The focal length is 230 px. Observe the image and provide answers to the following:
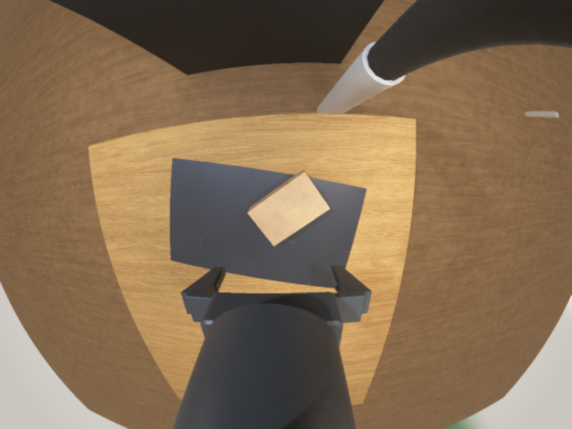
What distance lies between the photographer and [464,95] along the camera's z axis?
0.93m

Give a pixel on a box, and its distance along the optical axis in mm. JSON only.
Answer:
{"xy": [288, 208], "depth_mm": 388}

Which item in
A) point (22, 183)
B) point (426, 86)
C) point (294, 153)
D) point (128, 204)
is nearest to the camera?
point (294, 153)

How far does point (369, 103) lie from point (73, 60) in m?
1.88

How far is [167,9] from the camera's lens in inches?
14.83

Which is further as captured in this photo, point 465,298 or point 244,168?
point 465,298

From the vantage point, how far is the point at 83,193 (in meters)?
1.11

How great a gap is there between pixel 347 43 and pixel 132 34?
734 millimetres

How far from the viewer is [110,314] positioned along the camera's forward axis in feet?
4.55

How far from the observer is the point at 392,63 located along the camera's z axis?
0.27 meters

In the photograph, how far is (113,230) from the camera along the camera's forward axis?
453 mm

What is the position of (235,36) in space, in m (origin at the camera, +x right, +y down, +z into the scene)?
(-0.169, -0.598, 0.613)

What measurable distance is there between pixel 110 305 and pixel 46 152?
126.4 cm

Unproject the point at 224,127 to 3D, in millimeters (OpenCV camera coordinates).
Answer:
(-110, -157, 392)

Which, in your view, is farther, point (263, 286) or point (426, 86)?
point (426, 86)

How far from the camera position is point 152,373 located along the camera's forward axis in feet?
5.23

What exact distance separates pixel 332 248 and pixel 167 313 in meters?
0.45

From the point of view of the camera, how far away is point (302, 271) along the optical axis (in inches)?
18.53
